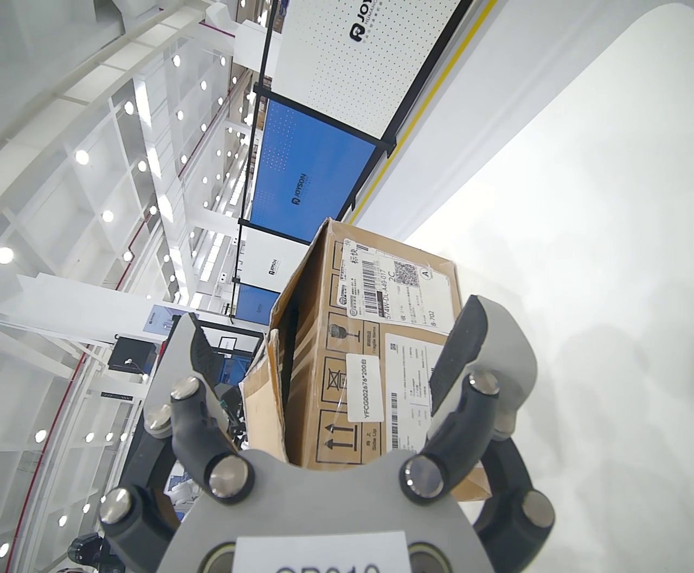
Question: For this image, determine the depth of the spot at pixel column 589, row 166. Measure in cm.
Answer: Around 19.0 centimetres.

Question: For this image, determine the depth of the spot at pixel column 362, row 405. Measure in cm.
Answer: Around 19.6 centimetres.

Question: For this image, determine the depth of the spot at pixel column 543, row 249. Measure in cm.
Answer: Around 21.4 centimetres.

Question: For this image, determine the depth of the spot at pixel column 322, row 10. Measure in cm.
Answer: Around 146.7 centimetres.

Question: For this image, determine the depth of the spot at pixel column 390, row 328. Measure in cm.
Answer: Around 23.4 centimetres.

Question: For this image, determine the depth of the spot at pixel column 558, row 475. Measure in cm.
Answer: Around 16.6 centimetres.

